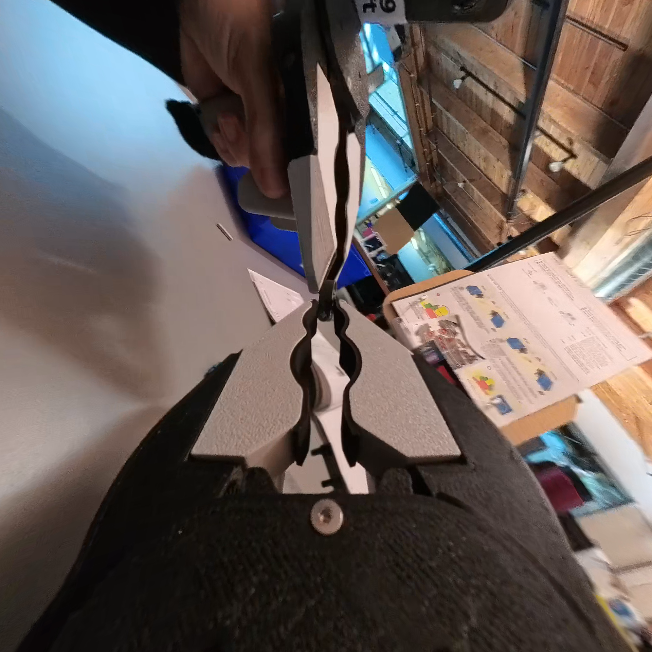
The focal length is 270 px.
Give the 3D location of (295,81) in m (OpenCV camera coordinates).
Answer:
(-0.013, -0.103, 0.115)

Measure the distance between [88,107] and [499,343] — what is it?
0.646 metres

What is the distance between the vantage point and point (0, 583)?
80mm

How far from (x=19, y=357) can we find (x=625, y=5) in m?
4.127

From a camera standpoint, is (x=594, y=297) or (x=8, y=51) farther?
(x=594, y=297)

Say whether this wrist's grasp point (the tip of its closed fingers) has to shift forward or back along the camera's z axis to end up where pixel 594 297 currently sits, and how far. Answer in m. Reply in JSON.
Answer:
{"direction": "forward", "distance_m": 0.441}

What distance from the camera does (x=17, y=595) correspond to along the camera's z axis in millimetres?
81

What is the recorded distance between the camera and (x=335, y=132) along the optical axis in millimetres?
142

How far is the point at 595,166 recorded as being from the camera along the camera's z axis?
3190 millimetres

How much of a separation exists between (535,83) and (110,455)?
4.224 meters

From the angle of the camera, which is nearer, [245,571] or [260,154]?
[245,571]

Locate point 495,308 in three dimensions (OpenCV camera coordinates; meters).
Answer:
(0.346, -0.035, 0.558)

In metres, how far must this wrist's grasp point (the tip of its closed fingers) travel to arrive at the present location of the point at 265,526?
0.116

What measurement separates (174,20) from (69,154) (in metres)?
0.121

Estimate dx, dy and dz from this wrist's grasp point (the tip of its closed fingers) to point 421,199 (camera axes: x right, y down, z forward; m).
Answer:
(0.683, -0.887, 1.802)

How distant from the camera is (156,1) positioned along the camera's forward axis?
131mm

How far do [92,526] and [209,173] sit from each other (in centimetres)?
42.4

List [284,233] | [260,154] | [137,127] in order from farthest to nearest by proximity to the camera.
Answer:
[284,233] > [137,127] > [260,154]

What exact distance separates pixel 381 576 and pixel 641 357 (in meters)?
0.771

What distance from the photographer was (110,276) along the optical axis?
166 millimetres

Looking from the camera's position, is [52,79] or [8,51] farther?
[52,79]

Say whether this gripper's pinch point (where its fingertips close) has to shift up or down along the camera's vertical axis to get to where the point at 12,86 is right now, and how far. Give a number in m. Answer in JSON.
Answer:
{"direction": "up", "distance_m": 0.142}

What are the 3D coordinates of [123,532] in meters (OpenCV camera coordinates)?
(-0.038, 0.038, 0.051)

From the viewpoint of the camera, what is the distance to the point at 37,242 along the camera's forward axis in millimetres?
140

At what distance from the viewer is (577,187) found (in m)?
3.621

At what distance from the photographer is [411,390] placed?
8.0 cm

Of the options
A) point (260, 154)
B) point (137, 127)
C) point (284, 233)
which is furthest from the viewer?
point (284, 233)
